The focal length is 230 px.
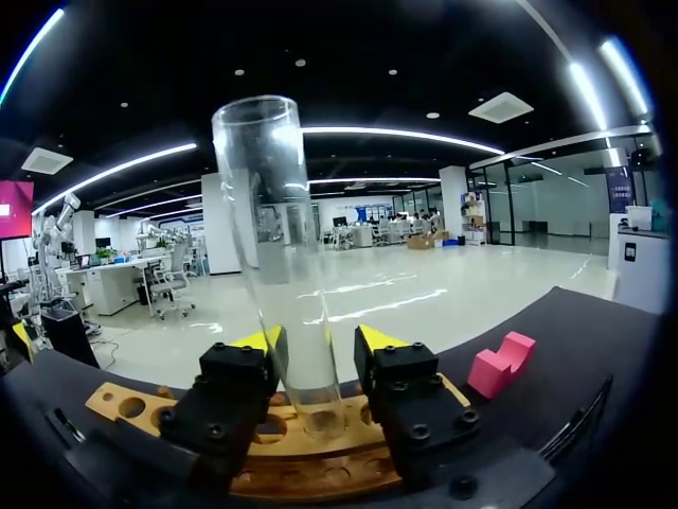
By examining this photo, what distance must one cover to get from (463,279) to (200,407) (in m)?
3.553

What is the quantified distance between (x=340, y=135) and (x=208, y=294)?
3.882 m

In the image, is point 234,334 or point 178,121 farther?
point 178,121

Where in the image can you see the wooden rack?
[128, 403]

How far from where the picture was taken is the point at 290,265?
7.0 centimetres

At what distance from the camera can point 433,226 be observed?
18.045 ft

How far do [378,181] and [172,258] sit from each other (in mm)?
4795

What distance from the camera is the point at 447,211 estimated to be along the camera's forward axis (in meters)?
5.418

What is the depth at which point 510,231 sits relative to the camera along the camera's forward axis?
13.764ft

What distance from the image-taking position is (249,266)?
0.069m

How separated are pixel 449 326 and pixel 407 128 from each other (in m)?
3.630

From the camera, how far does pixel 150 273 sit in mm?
2463

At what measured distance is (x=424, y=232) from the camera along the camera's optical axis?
556.2cm

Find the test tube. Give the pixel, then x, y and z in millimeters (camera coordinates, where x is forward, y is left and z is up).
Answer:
(278, 244), at (68, 14, 1)

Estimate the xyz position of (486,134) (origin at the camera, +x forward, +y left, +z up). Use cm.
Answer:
(359.0, -364.4, 254.6)

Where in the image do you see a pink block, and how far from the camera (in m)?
(500, 364), 0.143 m

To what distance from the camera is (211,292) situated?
3366 mm

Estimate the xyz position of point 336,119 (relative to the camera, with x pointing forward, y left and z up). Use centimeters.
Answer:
(350.2, -19.8, 225.6)

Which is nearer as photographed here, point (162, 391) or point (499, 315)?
point (162, 391)

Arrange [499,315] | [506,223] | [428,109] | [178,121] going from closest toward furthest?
[499,315] < [178,121] < [428,109] < [506,223]
